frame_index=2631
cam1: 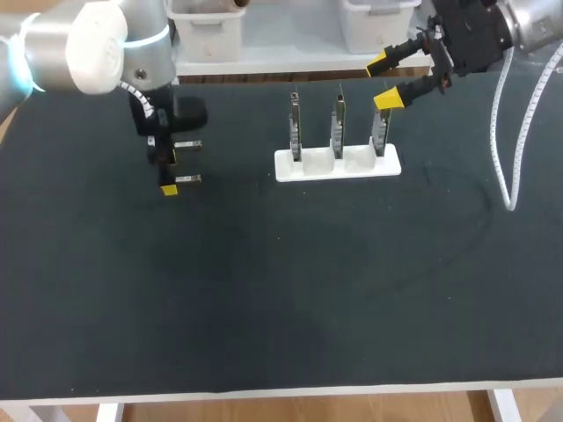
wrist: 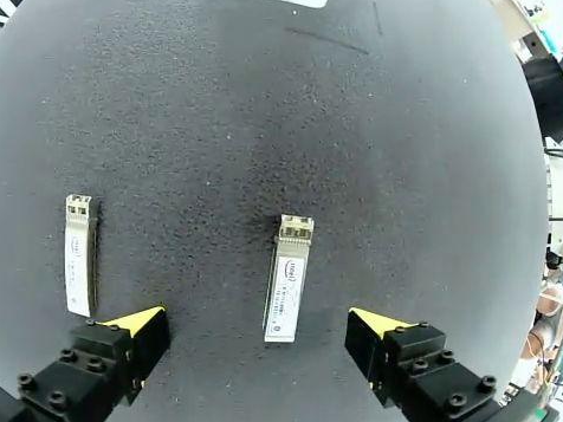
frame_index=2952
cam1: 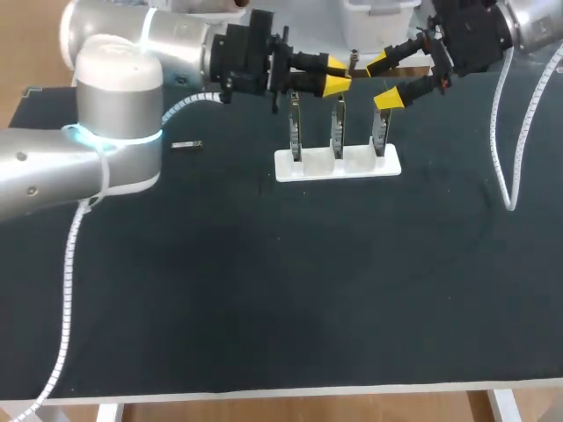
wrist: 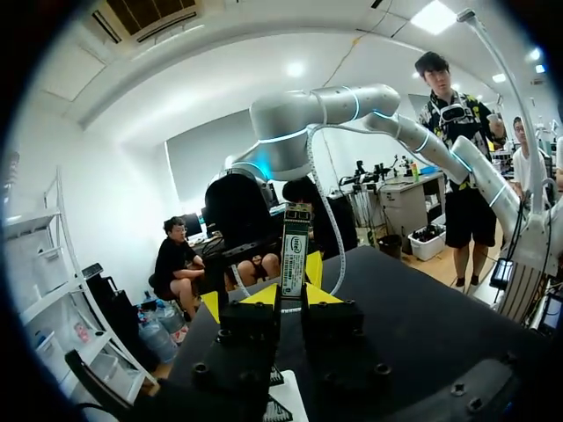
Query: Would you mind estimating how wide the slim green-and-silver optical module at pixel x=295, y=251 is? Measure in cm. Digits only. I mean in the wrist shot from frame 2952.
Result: 1.3
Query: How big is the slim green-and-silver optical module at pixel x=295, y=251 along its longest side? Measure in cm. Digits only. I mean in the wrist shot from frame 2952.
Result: 5.6
